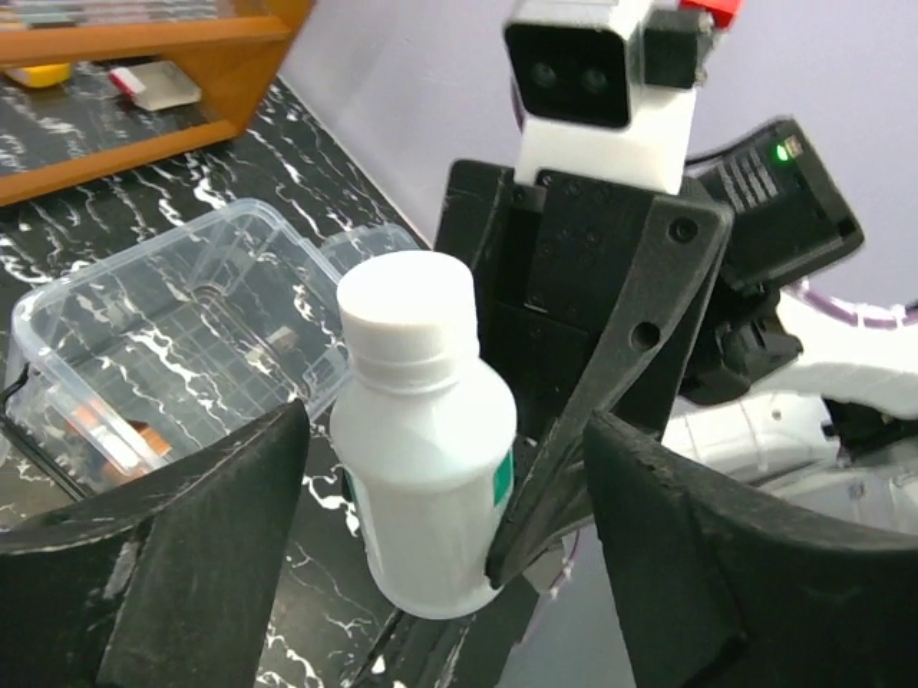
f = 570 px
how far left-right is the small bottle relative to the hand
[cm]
0.4 left

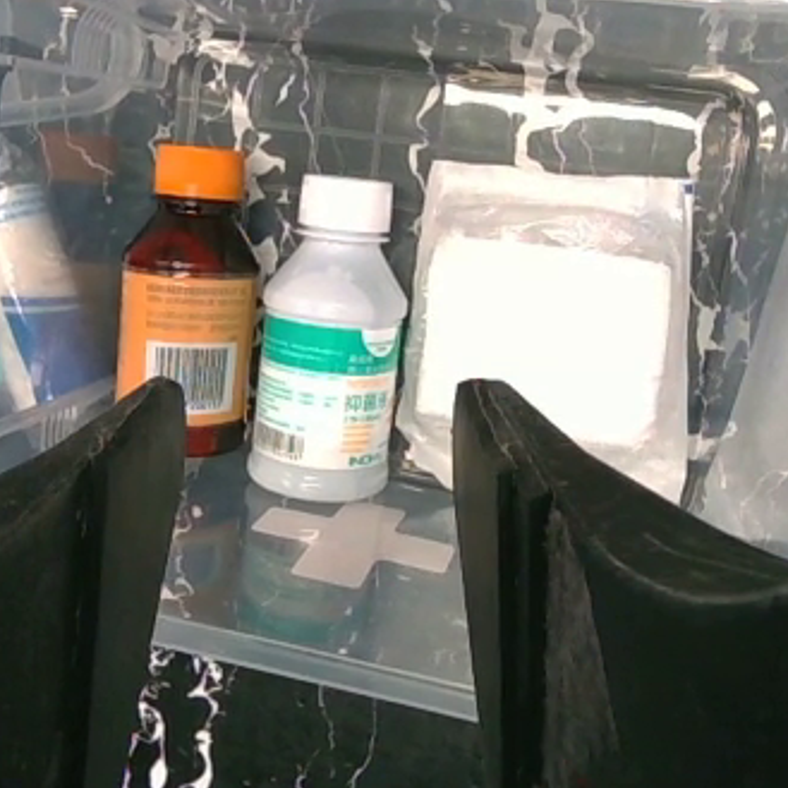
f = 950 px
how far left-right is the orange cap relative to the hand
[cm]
4.2 left

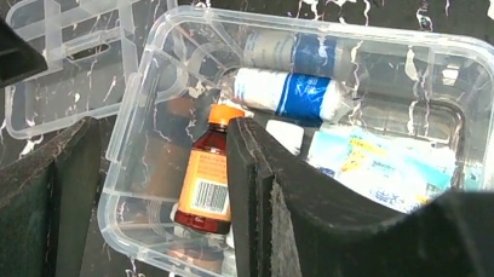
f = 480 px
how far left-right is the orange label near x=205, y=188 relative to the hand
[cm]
2.2 right

